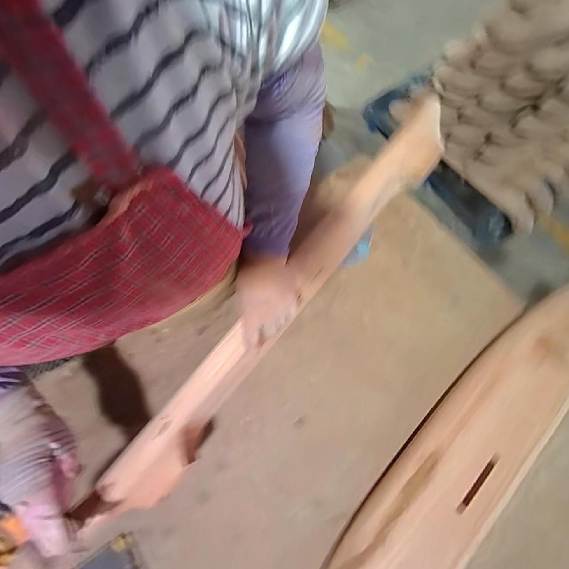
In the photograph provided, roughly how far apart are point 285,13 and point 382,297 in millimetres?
451

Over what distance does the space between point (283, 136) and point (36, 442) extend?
17.23 inches

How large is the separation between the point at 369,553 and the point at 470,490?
176mm

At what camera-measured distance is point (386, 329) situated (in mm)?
504

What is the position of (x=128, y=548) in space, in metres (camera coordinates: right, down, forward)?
(-0.255, 0.432, 0.432)

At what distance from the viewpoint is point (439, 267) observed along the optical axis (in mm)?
512

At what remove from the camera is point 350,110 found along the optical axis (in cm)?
157.0

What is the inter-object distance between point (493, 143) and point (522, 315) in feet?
3.513

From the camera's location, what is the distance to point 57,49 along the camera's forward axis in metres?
0.097

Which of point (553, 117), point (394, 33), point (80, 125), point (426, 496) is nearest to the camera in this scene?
point (80, 125)

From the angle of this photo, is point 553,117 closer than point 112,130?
No

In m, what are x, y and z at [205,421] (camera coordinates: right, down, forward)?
(-0.123, 0.214, 0.413)

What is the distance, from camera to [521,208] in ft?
3.833

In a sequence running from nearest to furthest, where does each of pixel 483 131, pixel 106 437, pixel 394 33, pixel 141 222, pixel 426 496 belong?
pixel 141 222 → pixel 426 496 → pixel 106 437 → pixel 483 131 → pixel 394 33

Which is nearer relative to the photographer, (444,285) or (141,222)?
(141,222)

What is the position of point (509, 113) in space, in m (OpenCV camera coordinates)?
(0.900, -0.683, 1.056)

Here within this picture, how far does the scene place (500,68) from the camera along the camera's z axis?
1.000 meters

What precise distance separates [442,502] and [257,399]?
0.321m

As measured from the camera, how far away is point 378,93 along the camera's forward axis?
147.9 centimetres

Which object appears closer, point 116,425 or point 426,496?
point 426,496

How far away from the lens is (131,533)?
0.449 m

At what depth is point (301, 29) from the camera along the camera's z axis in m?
0.182

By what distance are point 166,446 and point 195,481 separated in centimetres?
17.1
